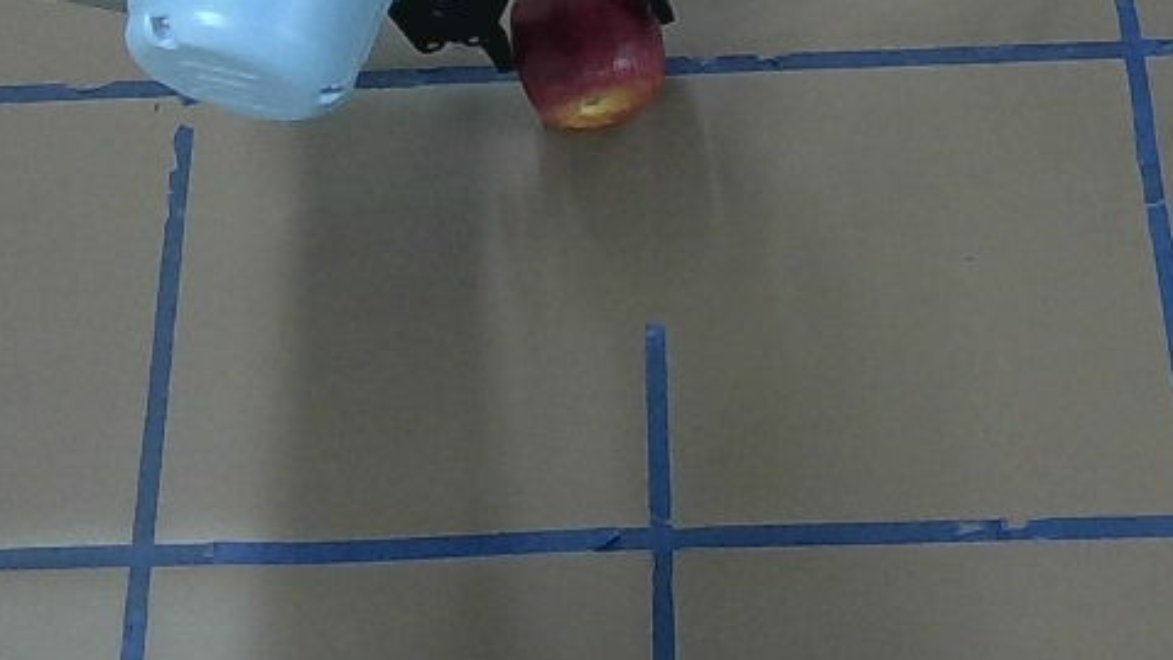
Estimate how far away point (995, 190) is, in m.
0.846
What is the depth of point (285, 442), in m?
0.812
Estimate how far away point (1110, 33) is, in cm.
87.5
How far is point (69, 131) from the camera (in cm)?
89.1
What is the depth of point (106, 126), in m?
0.887
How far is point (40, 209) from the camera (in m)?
0.871
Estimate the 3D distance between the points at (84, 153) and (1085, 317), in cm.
51.2
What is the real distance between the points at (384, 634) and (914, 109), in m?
0.363
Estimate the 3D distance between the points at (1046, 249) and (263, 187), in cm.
39.3
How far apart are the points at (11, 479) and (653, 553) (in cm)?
30.9
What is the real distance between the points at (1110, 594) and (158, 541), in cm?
43.9
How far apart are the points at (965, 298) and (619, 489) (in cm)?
19.1
